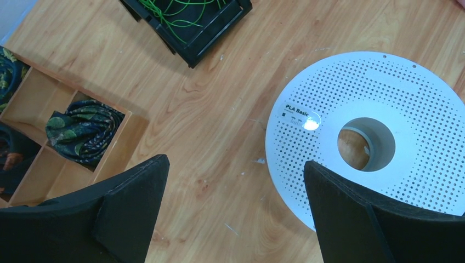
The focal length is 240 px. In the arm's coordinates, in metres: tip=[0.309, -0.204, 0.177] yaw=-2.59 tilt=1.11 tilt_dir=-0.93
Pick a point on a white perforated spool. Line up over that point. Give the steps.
White perforated spool: pixel (368, 84)
Where the gripper would land: (257, 177)
Offset right in the picture ≈ 0.121 m
Offset up in the picture ≈ 0.092 m
Picture right, in the arm's axes = (cos(yaw), sin(yaw)) = (cos(-2.59), sin(-2.59)) = (-0.852, -0.524)
Picture up, in the arm's axes = (-sin(yaw), cos(yaw)) = (0.524, -0.852)
Move = offset right · picture right + offset up · picture up = 0.121 · (-0.852, -0.524) + 0.092 · (0.524, -0.852) = (-0.055, -0.142) m
New position = tip + move = (0.309, -0.204) + (-0.055, -0.142) = (0.254, -0.346) m
Distance to move = √((-0.055)² + (-0.142)²) = 0.152 m
Lined up before the move (within 0.02 m)? 0.152 ≥ 0.02, so no
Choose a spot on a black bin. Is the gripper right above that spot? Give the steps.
Black bin: pixel (199, 38)
Where the gripper would land: (257, 177)
Offset right in the picture ≈ -0.072 m
Offset up in the picture ≈ 0.175 m
Picture right, in the arm's axes = (cos(yaw), sin(yaw)) = (cos(-2.59), sin(-2.59)) = (-0.852, -0.524)
Picture up, in the arm's axes = (-sin(yaw), cos(yaw)) = (0.524, -0.852)
Move = offset right · picture right + offset up · picture up = -0.072 · (-0.852, -0.524) + 0.175 · (0.524, -0.852) = (0.153, -0.111) m
New position = tip + move = (0.309, -0.204) + (0.153, -0.111) = (0.462, -0.315) m
Distance to move = √(0.153² + (-0.111)²) = 0.189 m
Lined up (within 0.02 m)? 0.189 ≥ 0.02, so no
